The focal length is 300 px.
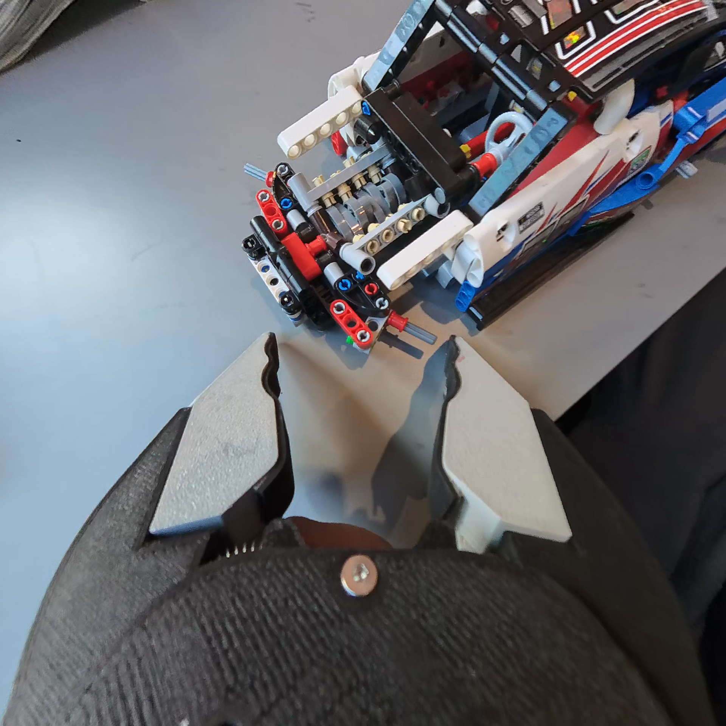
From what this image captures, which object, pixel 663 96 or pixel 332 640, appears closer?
pixel 332 640

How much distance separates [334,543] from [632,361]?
27.9 centimetres

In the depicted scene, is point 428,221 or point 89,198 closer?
point 428,221

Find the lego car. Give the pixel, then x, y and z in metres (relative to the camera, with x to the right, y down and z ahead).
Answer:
(452,188), at (0.032, -0.062, 0.109)

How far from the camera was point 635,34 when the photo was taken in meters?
0.097

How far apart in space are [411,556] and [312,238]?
0.123 metres

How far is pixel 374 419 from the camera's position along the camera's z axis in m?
0.146

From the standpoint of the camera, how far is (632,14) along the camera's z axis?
0.098 metres

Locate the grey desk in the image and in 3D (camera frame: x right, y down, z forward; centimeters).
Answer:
(118, 235), at (-13.4, -6.9, 16.6)

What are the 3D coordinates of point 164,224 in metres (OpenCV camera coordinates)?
(-0.109, -0.076, 0.167)

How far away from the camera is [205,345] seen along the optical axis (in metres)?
0.154

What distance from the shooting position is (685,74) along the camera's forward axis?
0.110 metres

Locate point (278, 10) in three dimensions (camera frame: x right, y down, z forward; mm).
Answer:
(-54, -223, 193)

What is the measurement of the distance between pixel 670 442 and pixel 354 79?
0.312 m

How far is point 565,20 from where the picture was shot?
0.324ft

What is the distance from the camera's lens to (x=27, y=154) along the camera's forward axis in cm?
17.7

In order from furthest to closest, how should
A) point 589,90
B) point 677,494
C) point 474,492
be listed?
1. point 677,494
2. point 589,90
3. point 474,492

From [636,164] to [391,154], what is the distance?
3.99 inches

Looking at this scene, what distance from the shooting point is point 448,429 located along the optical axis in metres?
0.082
